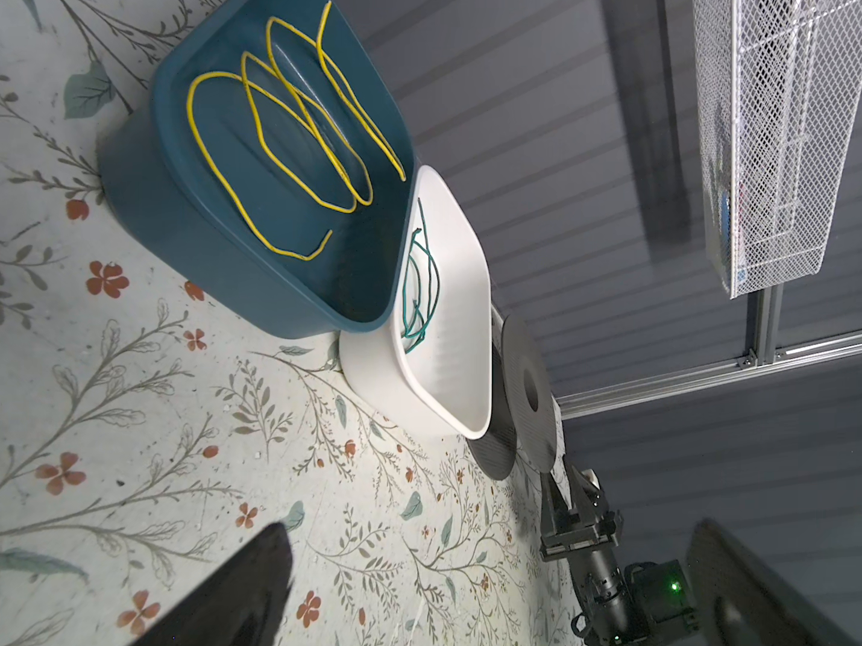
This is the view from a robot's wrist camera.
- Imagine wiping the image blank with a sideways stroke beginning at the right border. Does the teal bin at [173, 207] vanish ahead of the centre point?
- no
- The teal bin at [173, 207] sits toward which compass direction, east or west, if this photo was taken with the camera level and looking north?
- west
